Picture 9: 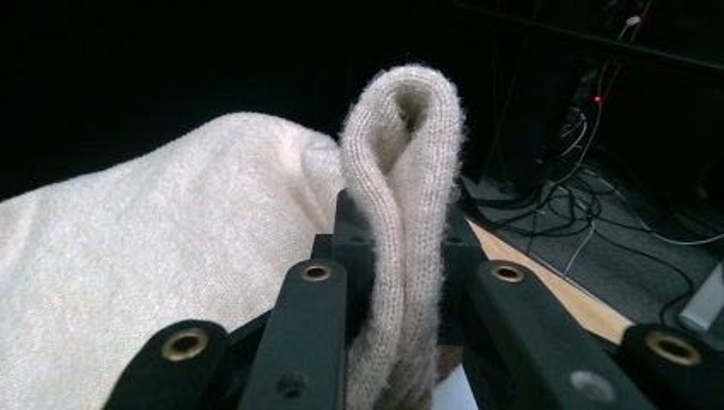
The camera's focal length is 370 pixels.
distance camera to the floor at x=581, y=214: 152.4 centimeters.
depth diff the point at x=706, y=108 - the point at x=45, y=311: 101.1 centimeters.
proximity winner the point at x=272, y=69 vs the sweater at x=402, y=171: The sweater at x=402, y=171.
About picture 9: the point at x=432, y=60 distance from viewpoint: 126.4 centimeters.
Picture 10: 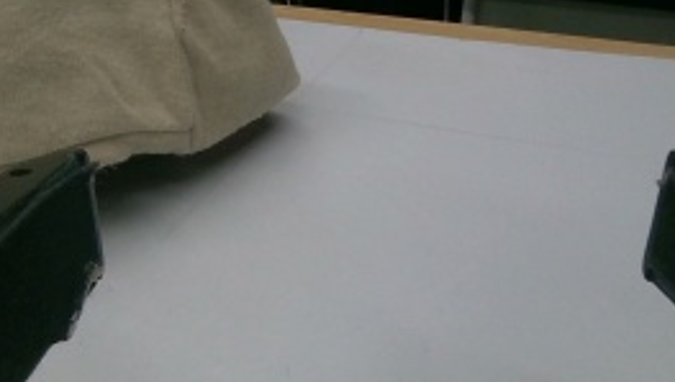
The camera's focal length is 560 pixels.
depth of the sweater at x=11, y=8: 18.3 centimeters.
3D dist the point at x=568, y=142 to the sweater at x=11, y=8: 26.2 centimeters.
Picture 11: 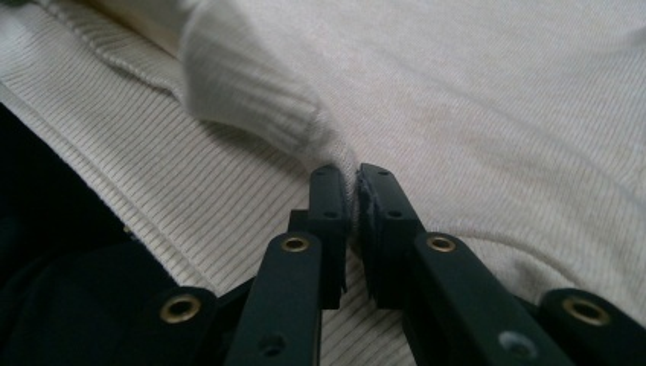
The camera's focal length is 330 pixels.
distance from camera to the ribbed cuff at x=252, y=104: 12.9 centimeters.
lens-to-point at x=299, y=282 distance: 6.2 centimeters.
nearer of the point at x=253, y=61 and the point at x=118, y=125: The point at x=253, y=61.
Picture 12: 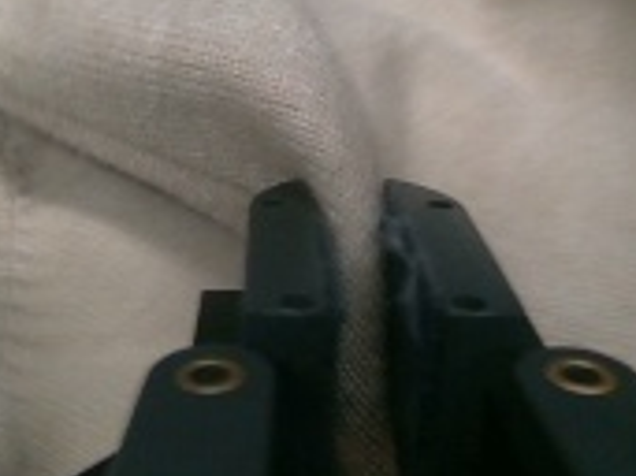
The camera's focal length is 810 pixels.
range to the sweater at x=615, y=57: 16.0 centimeters.
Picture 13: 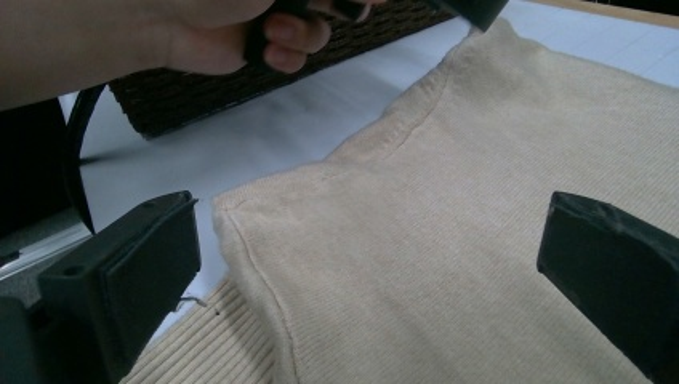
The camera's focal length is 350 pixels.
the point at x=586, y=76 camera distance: 21.4 centimeters.
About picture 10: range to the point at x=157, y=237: 22.9 centimeters.
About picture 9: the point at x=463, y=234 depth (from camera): 8.4 centimeters.
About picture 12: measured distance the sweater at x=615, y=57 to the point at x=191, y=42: 9.0 centimeters.
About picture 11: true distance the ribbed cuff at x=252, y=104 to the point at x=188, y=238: 5.5 centimeters.
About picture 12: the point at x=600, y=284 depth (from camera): 12.9 centimeters.
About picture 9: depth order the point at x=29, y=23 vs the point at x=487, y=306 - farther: The point at x=29, y=23.
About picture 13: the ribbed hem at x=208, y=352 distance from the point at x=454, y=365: 10.1 centimeters.
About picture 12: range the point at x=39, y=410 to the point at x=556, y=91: 11.0 centimeters.
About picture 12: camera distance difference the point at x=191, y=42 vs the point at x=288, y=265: 2.6 centimeters.
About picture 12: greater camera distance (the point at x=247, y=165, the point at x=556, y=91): The point at x=556, y=91.
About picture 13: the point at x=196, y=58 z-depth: 19.6 centimeters.
